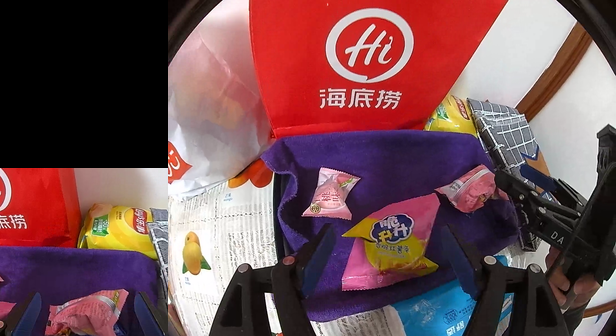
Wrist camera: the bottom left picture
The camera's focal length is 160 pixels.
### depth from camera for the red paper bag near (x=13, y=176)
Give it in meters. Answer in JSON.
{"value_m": 0.165}

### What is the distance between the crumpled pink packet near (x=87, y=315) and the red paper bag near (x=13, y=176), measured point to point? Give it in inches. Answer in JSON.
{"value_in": 7.0}

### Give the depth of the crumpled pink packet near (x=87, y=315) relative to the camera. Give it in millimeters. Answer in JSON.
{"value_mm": 133}

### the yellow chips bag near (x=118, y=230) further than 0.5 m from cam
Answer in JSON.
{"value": false}

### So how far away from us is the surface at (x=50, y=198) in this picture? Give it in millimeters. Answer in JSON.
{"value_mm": 186}

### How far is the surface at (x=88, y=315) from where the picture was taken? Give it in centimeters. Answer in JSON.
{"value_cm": 13.2}

